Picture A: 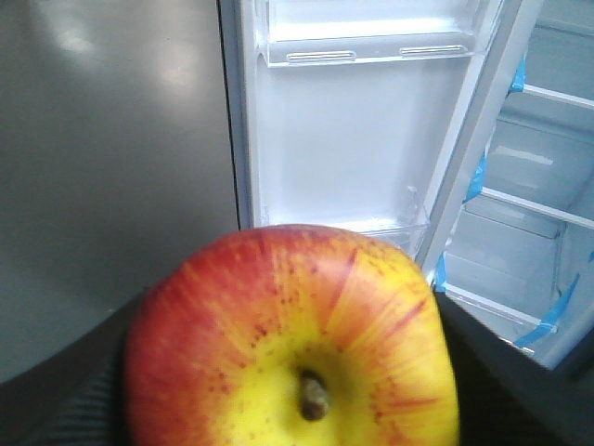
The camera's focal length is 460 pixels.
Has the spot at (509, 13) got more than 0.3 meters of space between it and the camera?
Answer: yes
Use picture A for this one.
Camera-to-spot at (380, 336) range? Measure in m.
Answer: about 0.086 meters
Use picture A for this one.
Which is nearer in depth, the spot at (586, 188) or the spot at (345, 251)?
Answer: the spot at (345, 251)
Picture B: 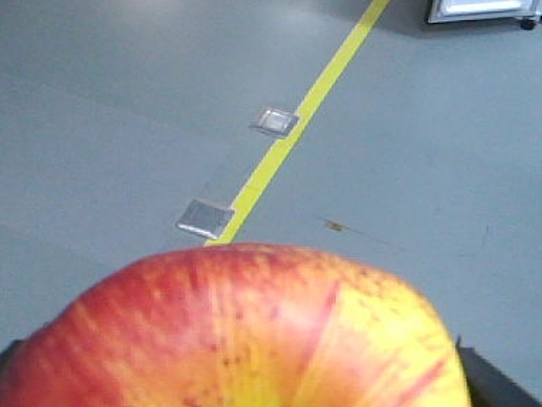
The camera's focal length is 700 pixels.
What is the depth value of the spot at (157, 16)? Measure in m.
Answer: about 2.492 meters
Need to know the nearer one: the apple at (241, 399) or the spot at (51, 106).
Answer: the apple at (241, 399)
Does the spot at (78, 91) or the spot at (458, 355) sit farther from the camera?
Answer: the spot at (78, 91)
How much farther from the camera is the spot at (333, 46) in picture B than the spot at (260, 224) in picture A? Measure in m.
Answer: 1.615 meters
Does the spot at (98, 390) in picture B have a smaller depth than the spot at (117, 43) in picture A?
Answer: yes
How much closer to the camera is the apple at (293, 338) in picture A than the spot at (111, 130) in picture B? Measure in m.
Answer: 1.943 meters
